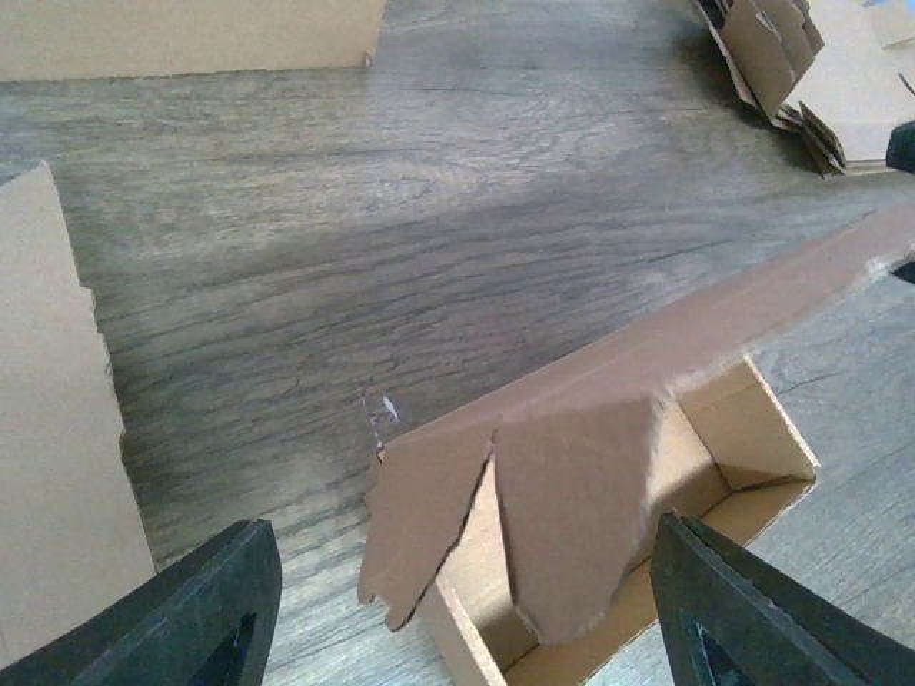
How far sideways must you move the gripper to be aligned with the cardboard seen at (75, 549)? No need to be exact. 12 cm left
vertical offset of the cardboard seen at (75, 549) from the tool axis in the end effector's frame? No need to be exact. 6 cm down
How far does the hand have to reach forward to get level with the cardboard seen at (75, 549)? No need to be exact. about 6 cm
